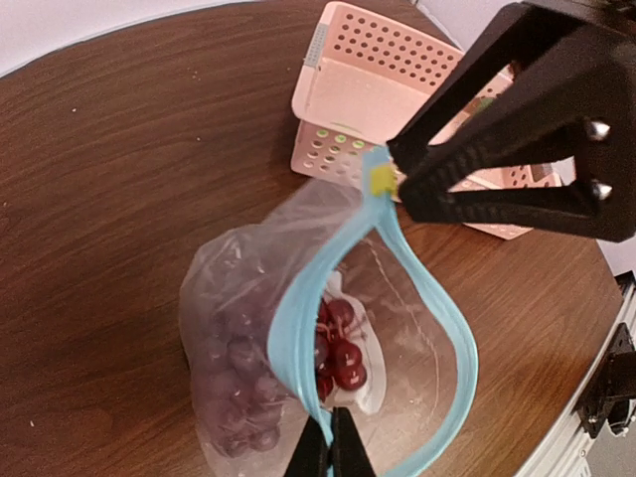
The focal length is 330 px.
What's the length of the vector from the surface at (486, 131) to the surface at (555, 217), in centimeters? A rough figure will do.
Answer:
That's roughly 4 cm.
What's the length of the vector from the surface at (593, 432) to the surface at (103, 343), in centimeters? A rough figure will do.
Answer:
That's roughly 56 cm.
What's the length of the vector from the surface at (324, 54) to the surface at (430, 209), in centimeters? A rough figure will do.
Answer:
That's roughly 36 cm.
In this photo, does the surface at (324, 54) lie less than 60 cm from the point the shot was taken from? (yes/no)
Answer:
yes
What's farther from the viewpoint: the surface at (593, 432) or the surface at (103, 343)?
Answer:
The surface at (593, 432).
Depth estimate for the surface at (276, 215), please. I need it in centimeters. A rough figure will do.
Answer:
Looks like 29 cm.
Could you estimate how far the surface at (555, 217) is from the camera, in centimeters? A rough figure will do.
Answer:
I'd estimate 9 cm.
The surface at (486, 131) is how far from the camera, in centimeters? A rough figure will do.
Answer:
Looks like 8 cm.
